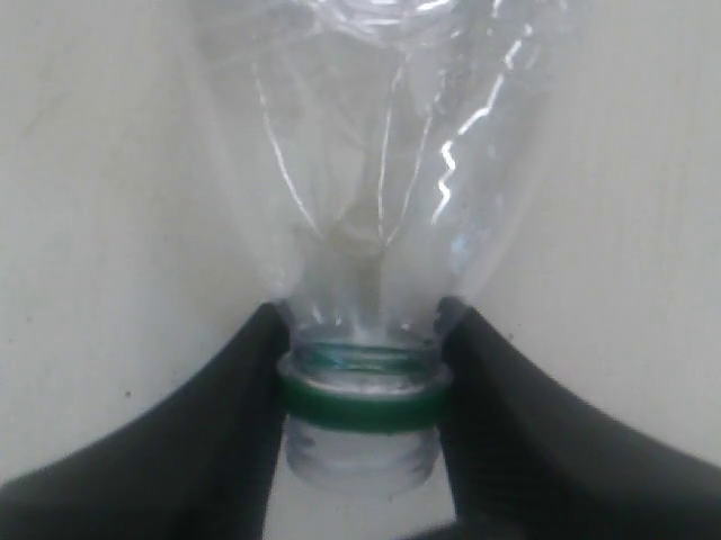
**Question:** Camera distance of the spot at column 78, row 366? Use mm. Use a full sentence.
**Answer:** From where the picture was taken, the spot at column 78, row 366 is about 130 millimetres away.

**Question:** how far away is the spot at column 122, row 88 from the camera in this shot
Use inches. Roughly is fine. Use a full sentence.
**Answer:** The range from the camera to the spot at column 122, row 88 is 5 inches.

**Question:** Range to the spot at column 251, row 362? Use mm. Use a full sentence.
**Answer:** The camera is separated from the spot at column 251, row 362 by 98 millimetres.

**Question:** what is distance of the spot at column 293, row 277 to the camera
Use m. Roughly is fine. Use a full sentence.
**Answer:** Looking through the camera, the spot at column 293, row 277 is about 0.13 metres away.

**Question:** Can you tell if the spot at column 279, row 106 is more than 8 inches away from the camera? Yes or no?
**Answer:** No

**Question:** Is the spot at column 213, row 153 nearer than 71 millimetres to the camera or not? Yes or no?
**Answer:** No

